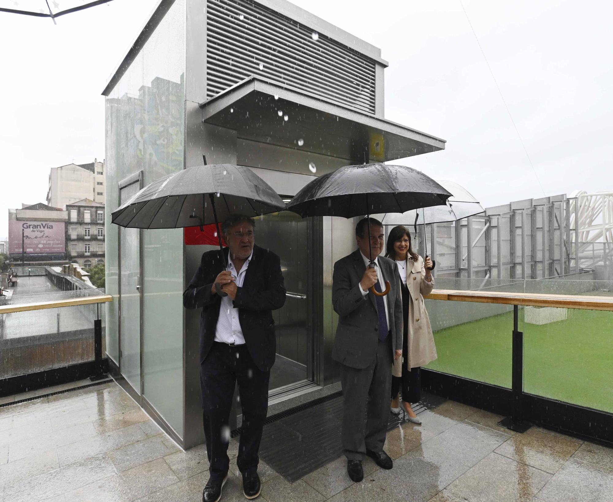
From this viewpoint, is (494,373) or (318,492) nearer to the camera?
(318,492)

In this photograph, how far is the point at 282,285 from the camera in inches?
105

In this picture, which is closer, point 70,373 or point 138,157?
point 138,157

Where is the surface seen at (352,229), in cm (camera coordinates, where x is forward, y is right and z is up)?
(491, 64, 29)

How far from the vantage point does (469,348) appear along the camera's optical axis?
4.13 meters

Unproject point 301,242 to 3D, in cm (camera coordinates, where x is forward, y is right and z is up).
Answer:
(543, -8, 13)

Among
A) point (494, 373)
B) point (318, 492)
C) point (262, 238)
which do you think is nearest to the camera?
point (318, 492)

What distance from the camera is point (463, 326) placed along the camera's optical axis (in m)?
4.28

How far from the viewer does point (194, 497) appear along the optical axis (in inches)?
100.0

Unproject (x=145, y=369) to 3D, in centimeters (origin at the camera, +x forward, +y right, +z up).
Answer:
(409, -185, -136)

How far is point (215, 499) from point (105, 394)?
9.68 ft

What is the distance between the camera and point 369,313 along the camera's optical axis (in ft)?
9.11

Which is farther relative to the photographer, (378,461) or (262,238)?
(262,238)

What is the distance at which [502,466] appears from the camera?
9.37ft

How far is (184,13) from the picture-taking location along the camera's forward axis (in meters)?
3.21

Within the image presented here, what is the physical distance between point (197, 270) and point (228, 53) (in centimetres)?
228

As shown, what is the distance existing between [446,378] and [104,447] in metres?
3.69

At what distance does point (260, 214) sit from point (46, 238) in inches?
171

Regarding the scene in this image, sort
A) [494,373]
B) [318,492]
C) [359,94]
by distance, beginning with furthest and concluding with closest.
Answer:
1. [359,94]
2. [494,373]
3. [318,492]

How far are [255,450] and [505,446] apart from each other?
7.33ft

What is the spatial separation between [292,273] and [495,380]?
10.1ft

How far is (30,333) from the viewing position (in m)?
4.71

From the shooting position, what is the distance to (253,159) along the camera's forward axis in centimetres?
381
